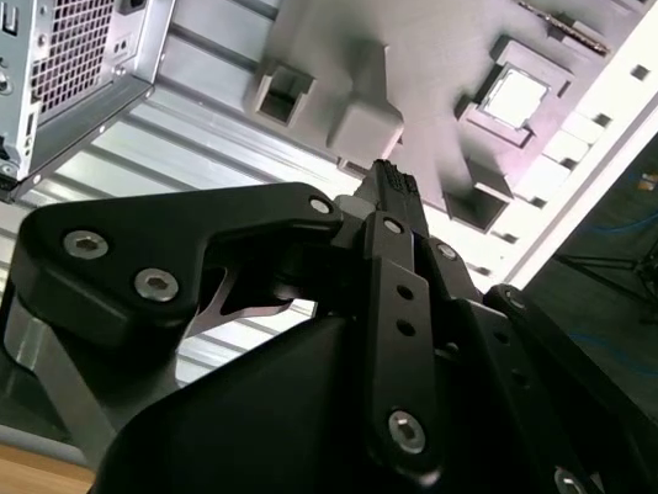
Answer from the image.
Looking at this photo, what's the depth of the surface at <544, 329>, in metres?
About 0.11 m from the camera.

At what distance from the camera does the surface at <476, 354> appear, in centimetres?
I'd say 9 cm.

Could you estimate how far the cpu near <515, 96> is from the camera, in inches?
It's 13 in away.

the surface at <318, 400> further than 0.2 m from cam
no

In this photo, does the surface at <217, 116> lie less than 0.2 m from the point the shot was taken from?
no

